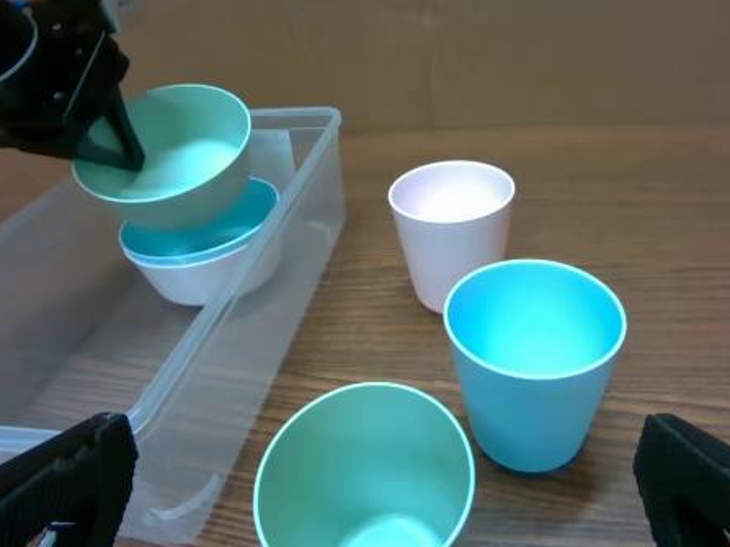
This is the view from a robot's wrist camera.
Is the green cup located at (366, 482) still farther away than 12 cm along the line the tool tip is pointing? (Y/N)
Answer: N
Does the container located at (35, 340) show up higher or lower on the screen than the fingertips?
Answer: higher
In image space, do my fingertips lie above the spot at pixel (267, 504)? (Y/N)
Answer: Y
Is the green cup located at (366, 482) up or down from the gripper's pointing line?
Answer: down
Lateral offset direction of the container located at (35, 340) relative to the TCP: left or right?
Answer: left
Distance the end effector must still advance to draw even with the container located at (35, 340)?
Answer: around 21.9 cm
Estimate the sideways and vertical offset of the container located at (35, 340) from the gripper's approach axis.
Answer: left 22.8 cm / down 12.7 cm
